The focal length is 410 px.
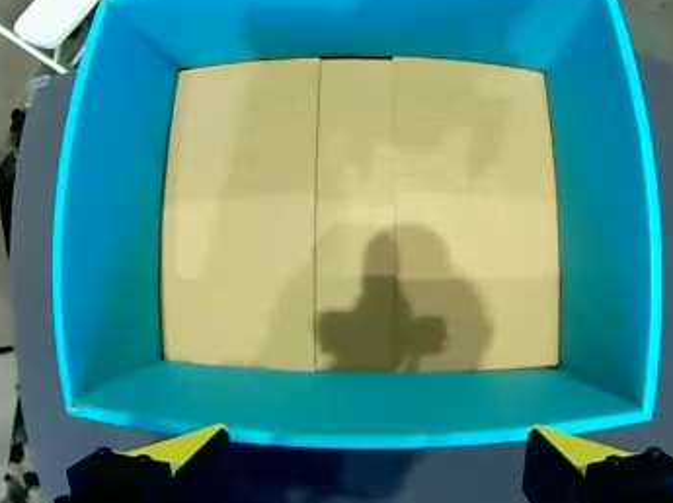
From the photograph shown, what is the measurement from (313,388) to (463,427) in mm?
123

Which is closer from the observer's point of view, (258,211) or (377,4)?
(377,4)

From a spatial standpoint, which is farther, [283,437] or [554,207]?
[554,207]

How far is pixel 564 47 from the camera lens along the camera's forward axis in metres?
0.280

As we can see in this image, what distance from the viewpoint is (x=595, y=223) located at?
0.845ft

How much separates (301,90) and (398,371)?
26.0 centimetres

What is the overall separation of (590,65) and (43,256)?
551mm

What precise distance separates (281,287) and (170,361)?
0.129 meters

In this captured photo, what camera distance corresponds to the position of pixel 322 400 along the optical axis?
0.845 feet

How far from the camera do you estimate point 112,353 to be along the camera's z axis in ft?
0.897

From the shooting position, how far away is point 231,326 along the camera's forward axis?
34.7cm

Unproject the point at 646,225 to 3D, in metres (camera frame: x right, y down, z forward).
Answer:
(0.180, -0.019, 0.192)

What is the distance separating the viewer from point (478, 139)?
0.335m

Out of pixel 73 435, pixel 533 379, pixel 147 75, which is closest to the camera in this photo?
pixel 533 379

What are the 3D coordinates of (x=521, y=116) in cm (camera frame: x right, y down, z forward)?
(16.4, -12.5, 33.2)

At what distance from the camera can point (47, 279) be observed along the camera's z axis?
1.239 feet

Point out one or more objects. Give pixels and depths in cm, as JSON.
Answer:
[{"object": "shoebox", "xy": [356, 213], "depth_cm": 34.2}]

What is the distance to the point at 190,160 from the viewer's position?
35.9cm
